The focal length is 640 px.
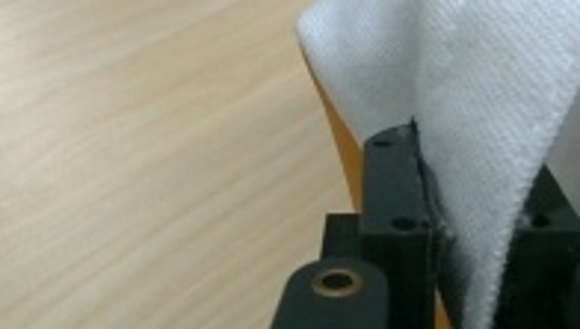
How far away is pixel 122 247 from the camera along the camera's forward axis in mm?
261

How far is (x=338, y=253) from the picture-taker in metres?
0.082

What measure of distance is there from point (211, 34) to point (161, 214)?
122 millimetres

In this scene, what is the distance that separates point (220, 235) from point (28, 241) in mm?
77

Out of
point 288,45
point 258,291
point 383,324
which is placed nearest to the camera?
point 383,324

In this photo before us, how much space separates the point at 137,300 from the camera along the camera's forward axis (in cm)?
24.3

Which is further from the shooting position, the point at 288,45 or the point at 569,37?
the point at 288,45

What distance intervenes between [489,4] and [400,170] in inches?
1.04

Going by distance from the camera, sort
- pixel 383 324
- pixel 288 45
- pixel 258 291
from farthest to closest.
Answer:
pixel 288 45
pixel 258 291
pixel 383 324

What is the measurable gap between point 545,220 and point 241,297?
172 millimetres

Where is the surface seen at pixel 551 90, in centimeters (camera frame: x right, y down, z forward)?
(3.2, -0.9, 7.5)

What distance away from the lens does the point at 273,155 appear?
28.2 cm

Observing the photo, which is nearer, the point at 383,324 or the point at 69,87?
the point at 383,324

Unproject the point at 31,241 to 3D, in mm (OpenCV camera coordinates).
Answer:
(-100, 30, 272)

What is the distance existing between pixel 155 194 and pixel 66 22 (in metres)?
0.155

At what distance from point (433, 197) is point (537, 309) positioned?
0.022m

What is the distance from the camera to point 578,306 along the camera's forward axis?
0.064 metres

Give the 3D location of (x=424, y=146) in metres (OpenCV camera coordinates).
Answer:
(0.021, -0.003, 0.097)

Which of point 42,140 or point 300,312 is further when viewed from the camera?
point 42,140

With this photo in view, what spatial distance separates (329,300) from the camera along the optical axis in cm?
6.8

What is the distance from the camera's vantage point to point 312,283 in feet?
0.232

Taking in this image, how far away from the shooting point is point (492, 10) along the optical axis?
85 mm

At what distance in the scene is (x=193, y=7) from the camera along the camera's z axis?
1.225 ft
